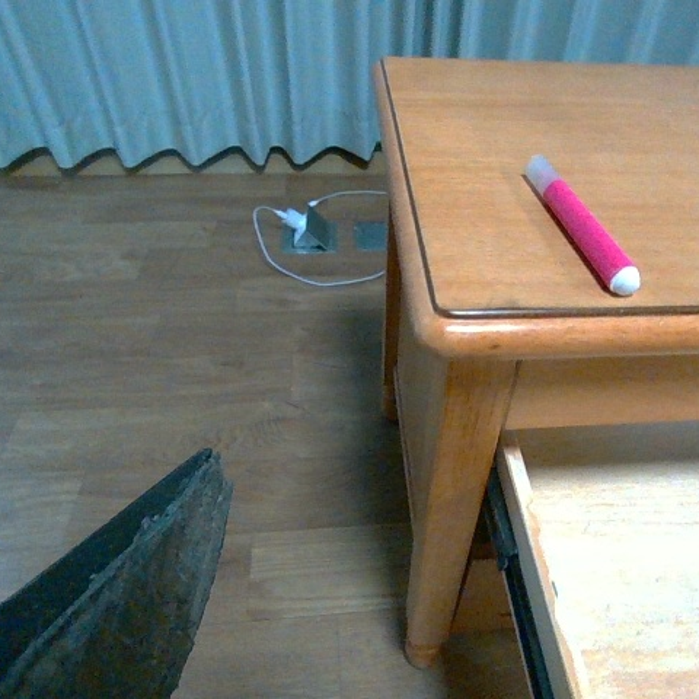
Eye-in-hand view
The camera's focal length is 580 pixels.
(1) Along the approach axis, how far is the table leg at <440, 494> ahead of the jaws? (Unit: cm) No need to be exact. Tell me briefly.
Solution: About 21 centimetres, forward only.
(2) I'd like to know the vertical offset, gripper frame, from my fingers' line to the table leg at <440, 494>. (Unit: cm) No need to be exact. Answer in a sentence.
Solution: Moving 20 centimetres down aligns it.
